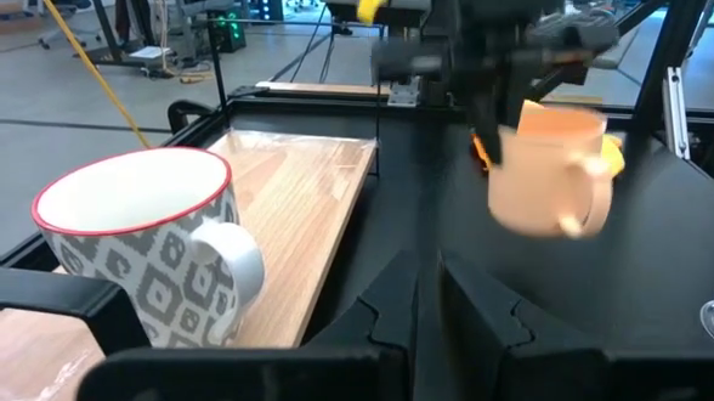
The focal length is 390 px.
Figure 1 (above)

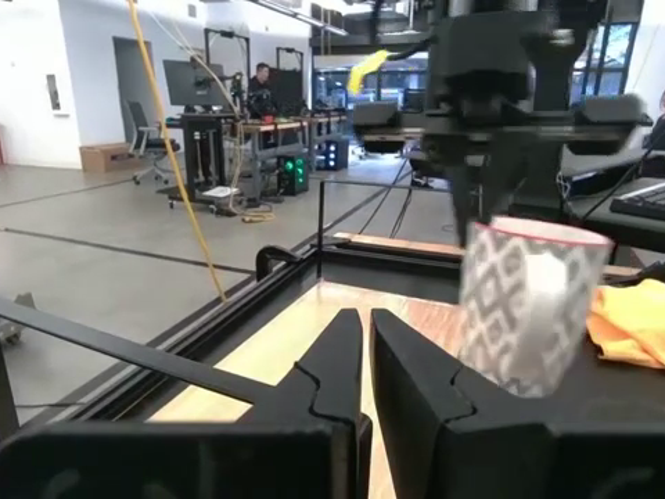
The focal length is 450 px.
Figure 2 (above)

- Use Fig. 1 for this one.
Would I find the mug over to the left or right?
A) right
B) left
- A)
